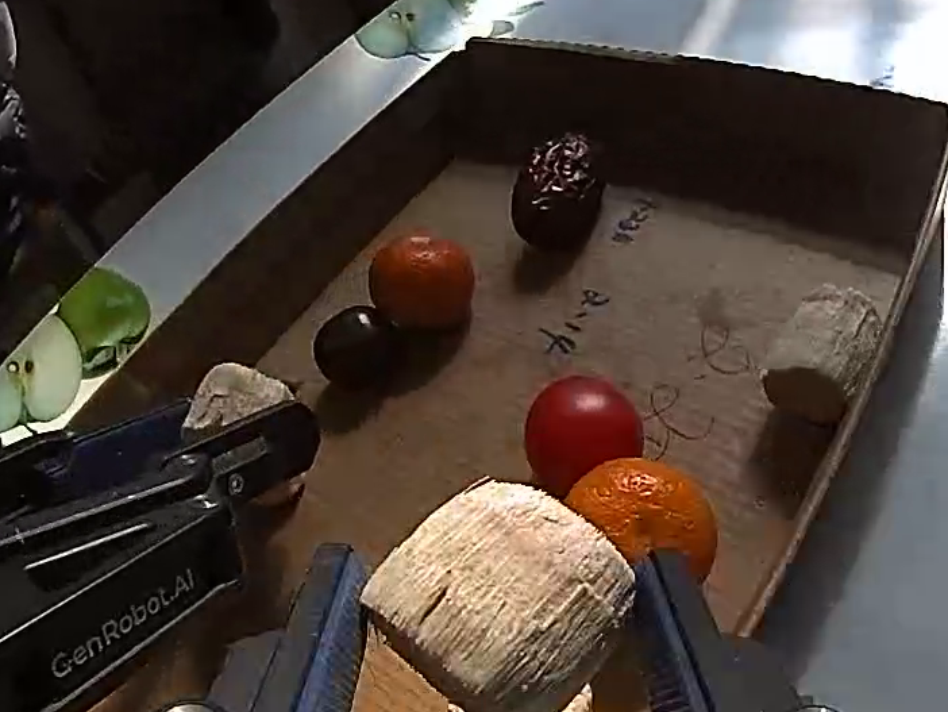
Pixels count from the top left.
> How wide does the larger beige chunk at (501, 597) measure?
about 33 mm
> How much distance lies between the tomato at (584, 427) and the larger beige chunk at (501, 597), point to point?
about 90 mm
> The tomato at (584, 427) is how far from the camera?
about 196 mm
